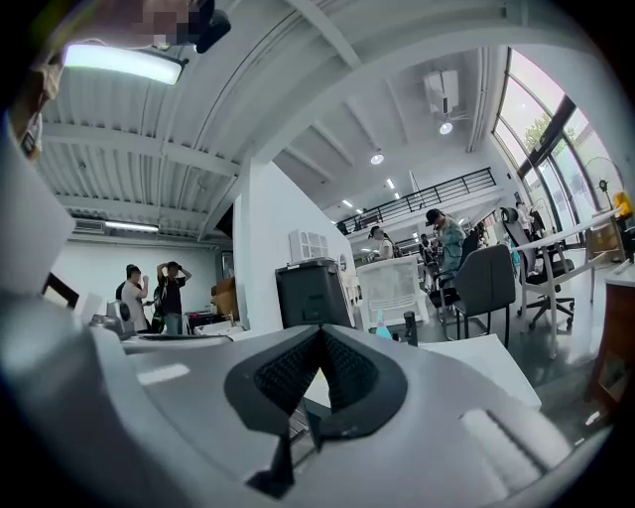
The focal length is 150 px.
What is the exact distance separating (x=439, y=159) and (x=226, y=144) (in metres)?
6.482

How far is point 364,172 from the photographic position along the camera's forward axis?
5.851 m

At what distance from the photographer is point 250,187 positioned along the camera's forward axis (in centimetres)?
138.9

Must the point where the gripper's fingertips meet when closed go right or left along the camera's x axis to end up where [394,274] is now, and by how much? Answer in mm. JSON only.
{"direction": "right", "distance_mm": 530}

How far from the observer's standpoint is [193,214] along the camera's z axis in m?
2.628

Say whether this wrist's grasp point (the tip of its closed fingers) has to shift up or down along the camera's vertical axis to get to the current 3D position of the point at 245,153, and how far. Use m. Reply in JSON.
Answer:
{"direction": "up", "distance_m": 1.322}

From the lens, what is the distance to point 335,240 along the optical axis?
4.342 metres

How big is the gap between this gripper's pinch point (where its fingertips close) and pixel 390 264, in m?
0.987

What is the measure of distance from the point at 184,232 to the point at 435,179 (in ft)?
27.302

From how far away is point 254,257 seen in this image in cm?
126.9

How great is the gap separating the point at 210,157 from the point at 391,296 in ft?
8.239

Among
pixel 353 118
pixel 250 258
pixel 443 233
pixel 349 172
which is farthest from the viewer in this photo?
pixel 349 172

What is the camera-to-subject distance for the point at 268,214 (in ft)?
4.963

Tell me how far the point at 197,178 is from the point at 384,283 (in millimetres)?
2806

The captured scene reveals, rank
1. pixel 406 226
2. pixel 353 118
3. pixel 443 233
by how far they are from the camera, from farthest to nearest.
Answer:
pixel 406 226 → pixel 353 118 → pixel 443 233

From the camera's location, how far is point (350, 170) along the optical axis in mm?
6150

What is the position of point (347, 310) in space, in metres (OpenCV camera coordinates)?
(0.290, 0.598, 1.471)

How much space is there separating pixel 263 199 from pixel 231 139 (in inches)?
35.41

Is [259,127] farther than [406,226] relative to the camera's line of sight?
No

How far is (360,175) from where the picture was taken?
5.969 metres

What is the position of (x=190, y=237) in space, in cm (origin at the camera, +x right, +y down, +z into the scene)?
(-360.4, -39.9, 341.0)

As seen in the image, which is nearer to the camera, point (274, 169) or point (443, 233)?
point (443, 233)

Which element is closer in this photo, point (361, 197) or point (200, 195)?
point (200, 195)

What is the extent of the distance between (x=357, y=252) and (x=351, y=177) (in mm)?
3390

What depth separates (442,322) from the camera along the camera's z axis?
138.0cm

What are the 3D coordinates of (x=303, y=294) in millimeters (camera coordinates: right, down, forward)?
(-146, 377, 1304)

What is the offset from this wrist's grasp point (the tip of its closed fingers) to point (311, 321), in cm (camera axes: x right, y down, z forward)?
(-6.7, 55.7, 112.8)
